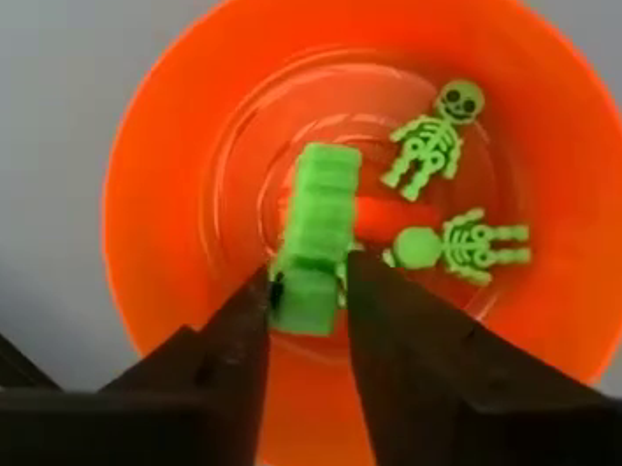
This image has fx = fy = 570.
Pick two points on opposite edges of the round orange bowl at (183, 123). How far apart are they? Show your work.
Actual size ≈ 12.0 cm
Edge pixels: (126, 325), (610, 96)
Size in the image = √((610 − 126)² + (325 − 96)²) = 535 px
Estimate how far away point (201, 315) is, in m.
0.157
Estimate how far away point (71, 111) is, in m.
0.190
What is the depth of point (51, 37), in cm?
18.9
